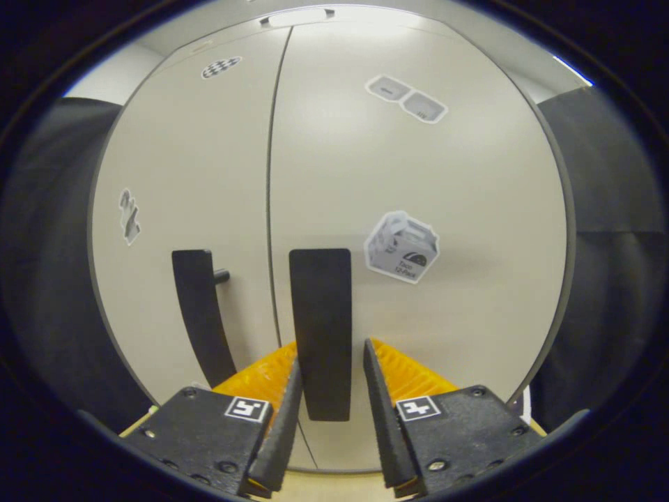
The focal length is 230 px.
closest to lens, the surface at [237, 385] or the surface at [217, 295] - The surface at [237, 385].
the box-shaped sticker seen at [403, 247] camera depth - 13.7 centimetres.
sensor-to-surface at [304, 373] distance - 11.8 centimetres.
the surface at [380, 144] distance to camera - 13.2 centimetres.
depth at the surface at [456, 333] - 13.9 centimetres.
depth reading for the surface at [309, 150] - 13.6 centimetres.
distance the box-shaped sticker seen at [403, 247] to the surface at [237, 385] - 13.0 centimetres.
